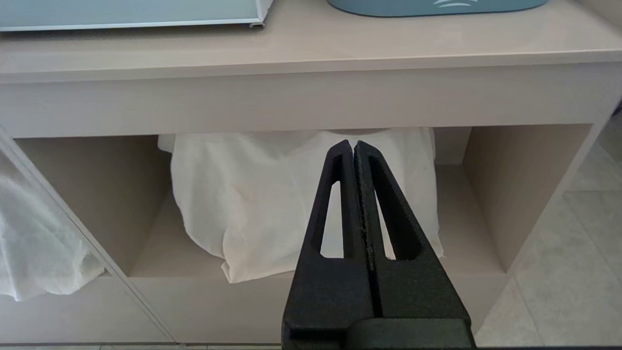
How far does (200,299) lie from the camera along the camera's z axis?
839 mm

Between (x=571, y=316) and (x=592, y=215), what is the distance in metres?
0.443

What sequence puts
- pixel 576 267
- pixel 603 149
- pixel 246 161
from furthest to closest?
1. pixel 603 149
2. pixel 576 267
3. pixel 246 161

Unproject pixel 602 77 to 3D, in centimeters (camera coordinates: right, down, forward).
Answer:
(34.9, -11.7, 40.2)

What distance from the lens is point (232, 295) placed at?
2.677 ft

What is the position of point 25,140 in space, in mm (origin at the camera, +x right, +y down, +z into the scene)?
(-427, -51, 541)

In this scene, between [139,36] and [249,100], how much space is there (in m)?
0.181

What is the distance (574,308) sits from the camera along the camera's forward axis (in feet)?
3.456

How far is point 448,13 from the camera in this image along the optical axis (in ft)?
1.534

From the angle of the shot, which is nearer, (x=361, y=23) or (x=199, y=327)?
(x=361, y=23)

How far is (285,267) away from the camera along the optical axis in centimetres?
75.1

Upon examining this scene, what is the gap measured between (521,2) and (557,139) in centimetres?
21.8

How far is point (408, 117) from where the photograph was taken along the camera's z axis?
0.452 meters

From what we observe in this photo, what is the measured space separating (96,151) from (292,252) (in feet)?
1.412

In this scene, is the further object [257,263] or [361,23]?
[257,263]

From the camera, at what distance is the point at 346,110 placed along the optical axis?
448 millimetres

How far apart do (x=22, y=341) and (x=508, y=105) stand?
54.56 inches

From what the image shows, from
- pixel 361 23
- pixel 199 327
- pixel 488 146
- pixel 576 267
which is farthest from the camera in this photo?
pixel 576 267

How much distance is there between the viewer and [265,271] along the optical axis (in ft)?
2.463

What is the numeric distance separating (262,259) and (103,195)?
34.0 centimetres

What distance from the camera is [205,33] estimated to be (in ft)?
1.544

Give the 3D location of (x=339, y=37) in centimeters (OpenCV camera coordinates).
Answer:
(3.6, -17.4, 44.0)

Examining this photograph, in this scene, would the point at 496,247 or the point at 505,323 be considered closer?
the point at 496,247
